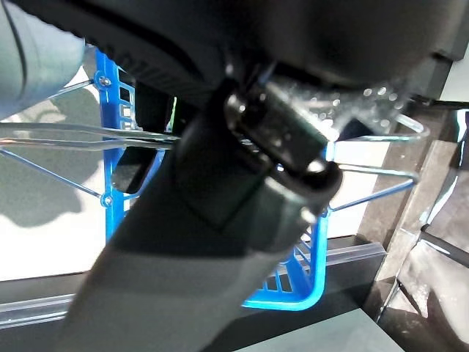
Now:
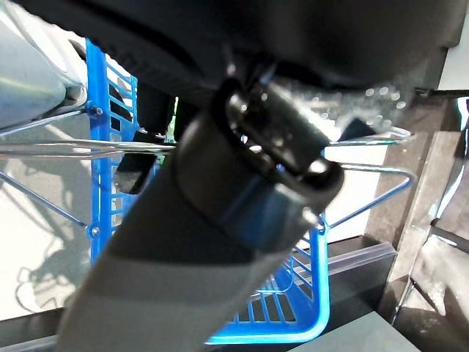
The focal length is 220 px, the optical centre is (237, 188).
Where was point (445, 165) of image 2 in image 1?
[440, 173]
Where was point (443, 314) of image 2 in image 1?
[426, 316]
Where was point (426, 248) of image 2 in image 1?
[415, 252]
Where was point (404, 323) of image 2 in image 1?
[387, 323]
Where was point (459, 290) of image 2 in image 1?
[442, 294]
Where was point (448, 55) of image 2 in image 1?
[452, 68]
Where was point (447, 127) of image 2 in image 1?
[445, 137]
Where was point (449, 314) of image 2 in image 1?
[431, 316]
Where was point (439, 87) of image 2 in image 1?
[440, 98]
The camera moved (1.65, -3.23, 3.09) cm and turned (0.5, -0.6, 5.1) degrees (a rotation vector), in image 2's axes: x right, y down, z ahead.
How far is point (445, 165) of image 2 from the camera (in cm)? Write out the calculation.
Same point in image 1: (440, 173)
Lens distortion: small
With the camera's turn undone = (440, 173) rotated by (-0.5, 0.6, -5.1) degrees = (442, 157)
Parallax in y = 157 - 165 = -8 px, too small to triangulate
Depth ~ 78.0 cm
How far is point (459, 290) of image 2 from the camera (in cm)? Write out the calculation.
Same point in image 1: (442, 294)
Lens distortion: small
With the camera's turn undone = (442, 294) rotated by (-0.5, 0.6, -5.1) degrees = (456, 278)
Parallax in y = 278 - 290 = -12 px
Pixels from centre = 278 - 188 = 90 px
Depth = (focal length * move down - pixels from centre * move ahead) / parallax = (220 * (-3.23) - 90 * 3.09) / (-12) = (-710.6 - 278.1) / (-12) = -988.7 / (-12) = 82.4 cm
